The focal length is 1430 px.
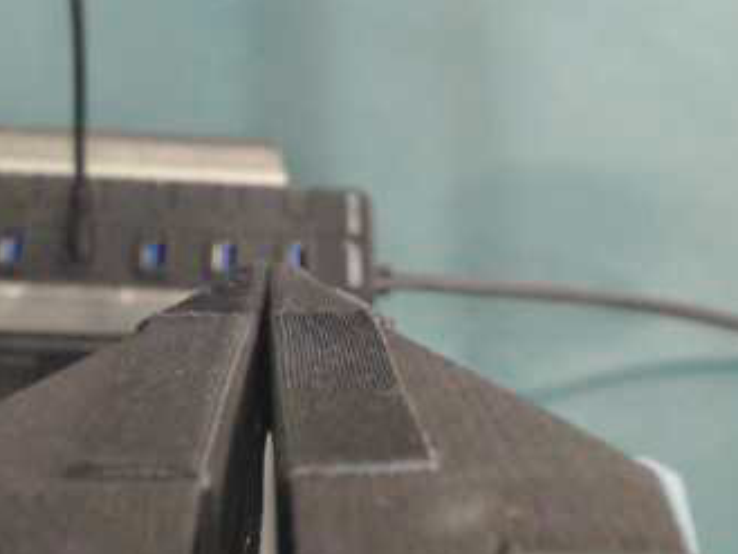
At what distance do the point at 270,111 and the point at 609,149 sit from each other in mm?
128

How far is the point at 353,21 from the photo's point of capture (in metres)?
0.575

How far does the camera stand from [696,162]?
1.773 feet

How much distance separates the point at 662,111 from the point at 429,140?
3.80 inches

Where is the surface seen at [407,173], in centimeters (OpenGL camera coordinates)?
(1.4, 3.7, -51.8)

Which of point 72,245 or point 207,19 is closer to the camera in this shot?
point 72,245

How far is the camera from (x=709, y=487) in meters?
0.439

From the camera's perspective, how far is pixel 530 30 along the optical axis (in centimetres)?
58.5

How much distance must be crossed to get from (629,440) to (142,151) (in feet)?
0.575

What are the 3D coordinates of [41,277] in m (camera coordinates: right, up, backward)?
(-0.091, 0.000, -0.395)

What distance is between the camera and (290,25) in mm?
568

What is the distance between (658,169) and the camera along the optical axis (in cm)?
53.5

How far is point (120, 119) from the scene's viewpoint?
1.706ft

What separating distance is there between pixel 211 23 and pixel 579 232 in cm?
17.0

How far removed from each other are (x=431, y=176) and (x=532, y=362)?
3.53 inches

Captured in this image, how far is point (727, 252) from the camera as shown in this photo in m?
0.509

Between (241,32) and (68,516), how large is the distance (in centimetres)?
49.5

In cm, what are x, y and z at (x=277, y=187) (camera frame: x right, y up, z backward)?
(-2.8, 2.7, -42.7)

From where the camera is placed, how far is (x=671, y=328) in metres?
0.482

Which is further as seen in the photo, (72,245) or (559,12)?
(559,12)

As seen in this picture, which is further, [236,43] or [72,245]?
[236,43]
